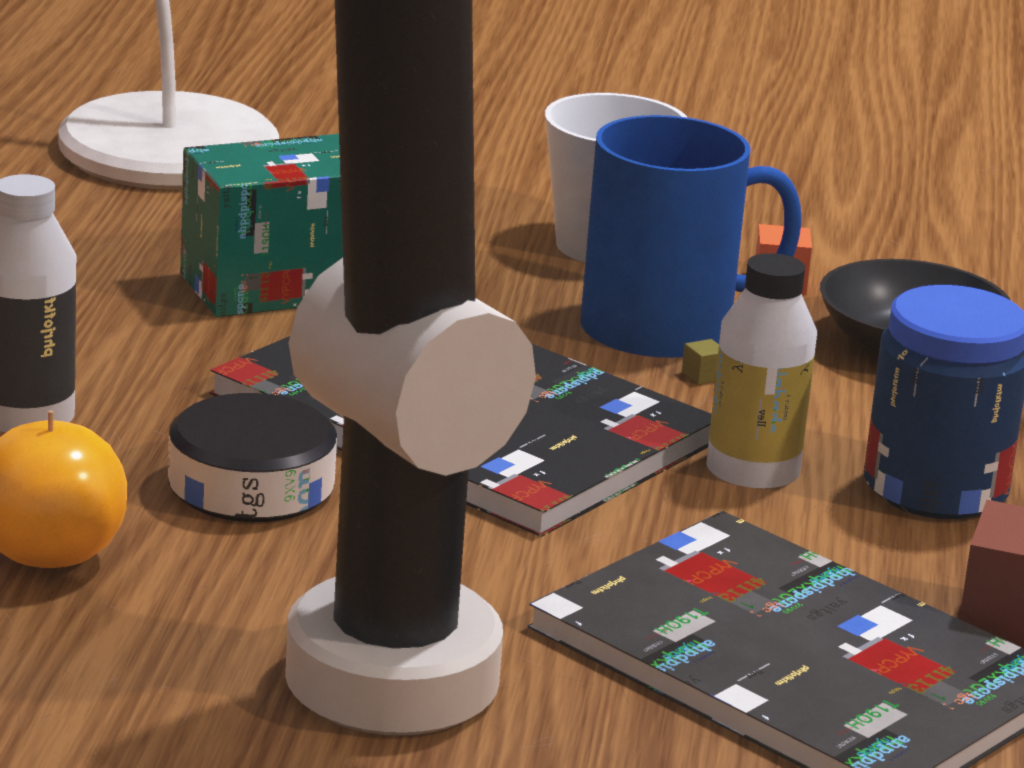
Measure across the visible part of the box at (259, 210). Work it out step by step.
True size ~ 10.0 cm
Edges: (257, 141), (263, 311)
Size in the image = sqrt((263 - 257)**2 + (311 - 141)**2) = 170 px
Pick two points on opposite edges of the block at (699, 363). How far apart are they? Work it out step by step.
True size ~ 2.4 cm
Edges: (697, 383), (702, 341)
Size in the image = sqrt((702 - 697)**2 + (383 - 341)**2) = 42 px
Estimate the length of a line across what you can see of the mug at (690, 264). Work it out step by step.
True size ~ 13.8 cm
Edges: (683, 353), (703, 121)
Size in the image = sqrt((703 - 683)**2 + (353 - 121)**2) = 233 px
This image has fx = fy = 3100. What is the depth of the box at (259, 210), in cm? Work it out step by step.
Depth = focal length * true size / size in the image = 3100 * 10.0 / 170 = 182.4 cm
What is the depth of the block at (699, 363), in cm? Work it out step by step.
Depth = focal length * true size / size in the image = 3100 * 2.4 / 42 = 177.1 cm
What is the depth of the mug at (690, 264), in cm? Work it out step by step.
Depth = focal length * true size / size in the image = 3100 * 13.8 / 233 = 183.6 cm
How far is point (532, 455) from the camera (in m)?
1.610
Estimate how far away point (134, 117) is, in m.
2.007
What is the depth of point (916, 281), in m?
1.842
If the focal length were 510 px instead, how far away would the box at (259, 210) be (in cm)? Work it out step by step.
Depth = focal length * true size / size in the image = 510 * 10.0 / 170 = 30.0 cm
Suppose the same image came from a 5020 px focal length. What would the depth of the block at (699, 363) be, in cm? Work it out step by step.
Depth = focal length * true size / size in the image = 5020 * 2.4 / 42 = 286.9 cm
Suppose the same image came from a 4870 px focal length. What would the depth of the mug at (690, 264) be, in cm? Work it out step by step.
Depth = focal length * true size / size in the image = 4870 * 13.8 / 233 = 288.4 cm
